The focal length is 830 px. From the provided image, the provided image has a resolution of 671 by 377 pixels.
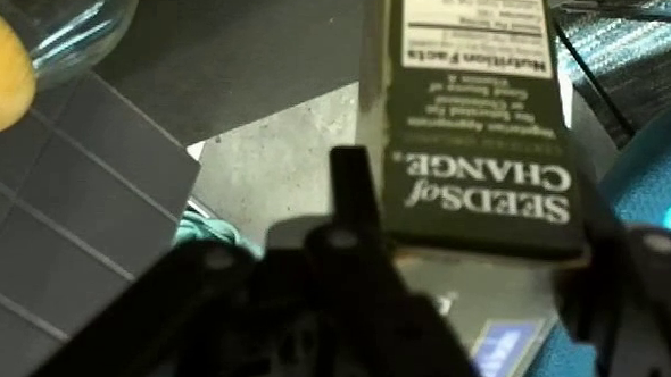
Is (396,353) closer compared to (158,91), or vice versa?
(396,353)

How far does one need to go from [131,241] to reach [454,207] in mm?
361

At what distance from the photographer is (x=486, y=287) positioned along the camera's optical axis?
143mm

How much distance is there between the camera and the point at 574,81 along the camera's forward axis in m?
1.617

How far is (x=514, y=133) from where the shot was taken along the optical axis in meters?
0.150

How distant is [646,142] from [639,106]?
671 millimetres

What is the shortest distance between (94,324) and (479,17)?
100 mm

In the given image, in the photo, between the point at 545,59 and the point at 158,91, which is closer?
the point at 545,59

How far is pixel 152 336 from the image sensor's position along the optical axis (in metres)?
0.103

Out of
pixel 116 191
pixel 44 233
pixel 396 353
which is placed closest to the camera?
pixel 396 353

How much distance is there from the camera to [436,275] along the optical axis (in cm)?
14.0

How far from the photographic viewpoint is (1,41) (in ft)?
1.017

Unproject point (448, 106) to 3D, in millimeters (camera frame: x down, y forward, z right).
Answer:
(-15, 153, 21)

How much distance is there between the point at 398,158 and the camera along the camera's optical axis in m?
0.146

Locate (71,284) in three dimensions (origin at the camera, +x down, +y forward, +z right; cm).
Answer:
(5.0, 43.7, -13.8)

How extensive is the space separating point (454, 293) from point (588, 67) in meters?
1.504

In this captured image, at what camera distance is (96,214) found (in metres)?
0.460

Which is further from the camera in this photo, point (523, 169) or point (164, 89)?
point (164, 89)

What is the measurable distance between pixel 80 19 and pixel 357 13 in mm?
132

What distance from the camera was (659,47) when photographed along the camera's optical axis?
151.7 centimetres

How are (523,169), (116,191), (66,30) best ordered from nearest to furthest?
(523,169)
(66,30)
(116,191)

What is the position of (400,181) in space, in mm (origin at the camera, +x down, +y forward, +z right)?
(-1, 143, 11)

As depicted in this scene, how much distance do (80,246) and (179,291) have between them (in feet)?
1.166
